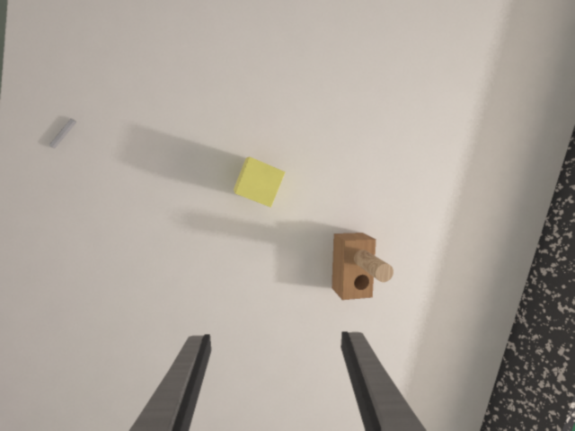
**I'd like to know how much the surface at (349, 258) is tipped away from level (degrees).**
3

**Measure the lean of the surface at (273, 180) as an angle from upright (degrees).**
90

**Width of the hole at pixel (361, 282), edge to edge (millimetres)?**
23

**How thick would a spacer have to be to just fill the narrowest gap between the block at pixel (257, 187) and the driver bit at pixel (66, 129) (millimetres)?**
196

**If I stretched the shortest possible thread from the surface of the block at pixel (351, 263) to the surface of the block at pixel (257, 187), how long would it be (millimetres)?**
113

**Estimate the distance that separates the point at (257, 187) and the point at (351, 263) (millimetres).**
169

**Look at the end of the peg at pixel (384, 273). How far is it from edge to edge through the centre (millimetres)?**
23

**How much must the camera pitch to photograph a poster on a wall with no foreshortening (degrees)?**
75

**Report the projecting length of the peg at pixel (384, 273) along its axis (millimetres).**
60

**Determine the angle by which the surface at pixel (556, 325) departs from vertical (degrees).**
0

